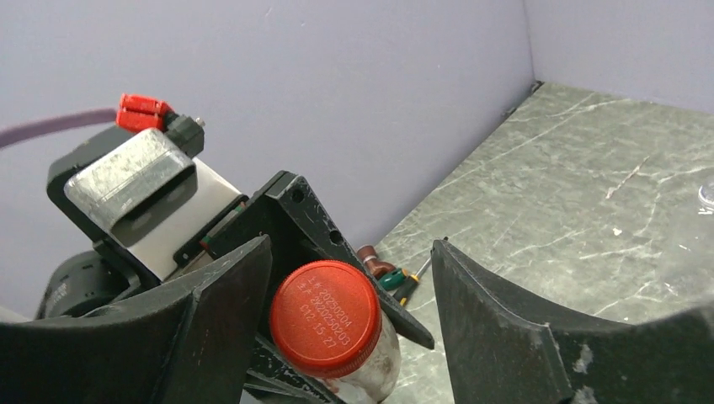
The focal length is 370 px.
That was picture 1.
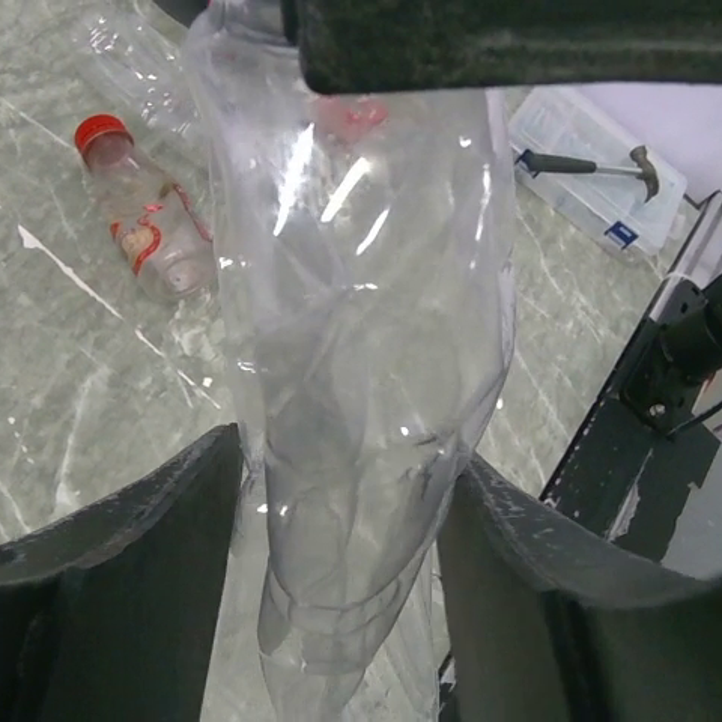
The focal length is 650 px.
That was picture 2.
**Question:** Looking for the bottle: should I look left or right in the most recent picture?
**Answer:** left

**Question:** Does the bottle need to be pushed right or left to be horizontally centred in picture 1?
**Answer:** left

